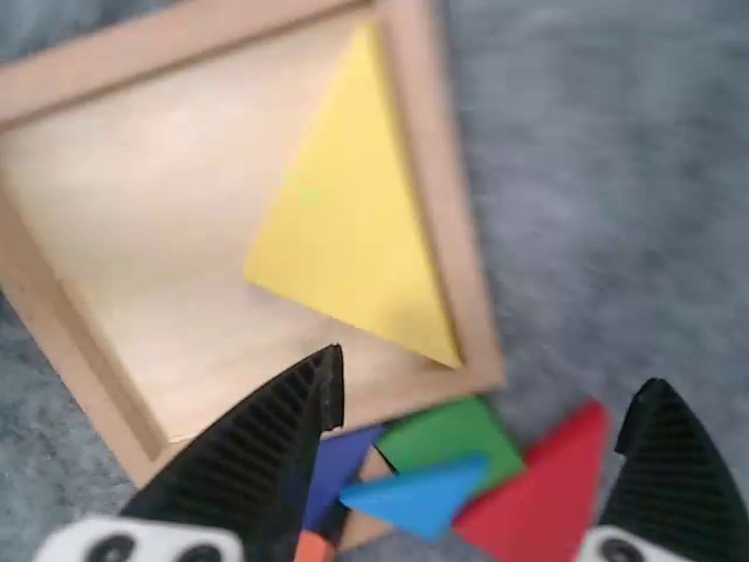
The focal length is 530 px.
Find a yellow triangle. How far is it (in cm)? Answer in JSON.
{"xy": [351, 224], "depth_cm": 14.8}
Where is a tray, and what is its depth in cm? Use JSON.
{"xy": [428, 177], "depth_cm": 14.1}
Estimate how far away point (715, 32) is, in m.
0.135
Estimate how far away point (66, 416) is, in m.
0.169
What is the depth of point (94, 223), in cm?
14.5
